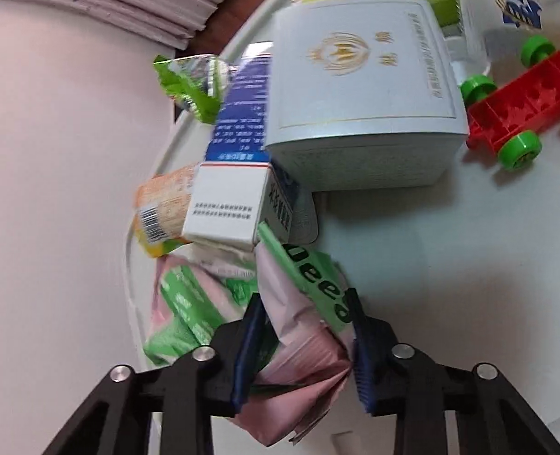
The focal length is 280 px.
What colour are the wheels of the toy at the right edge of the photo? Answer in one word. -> Green
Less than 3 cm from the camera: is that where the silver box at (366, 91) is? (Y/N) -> N
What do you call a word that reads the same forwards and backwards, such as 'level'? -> A palindrome
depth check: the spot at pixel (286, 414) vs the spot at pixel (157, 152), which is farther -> The spot at pixel (157, 152) is more distant.
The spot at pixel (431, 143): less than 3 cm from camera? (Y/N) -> N
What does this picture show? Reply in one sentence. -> A black gripper is reaching around a crumpled pink and green wrapper on a pale surface, with boxes, packets and a toy nearby.
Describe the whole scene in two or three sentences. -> Small household items sit on a pale surface beside a plain light wall, including a silvery box, a blue and white carton, shiny packets and a red toy with wheels. At the bottom, two dark gripper fingers are positioned around a crumpled pink and green wrapper.
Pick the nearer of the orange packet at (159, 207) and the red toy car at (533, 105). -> The red toy car is in front.
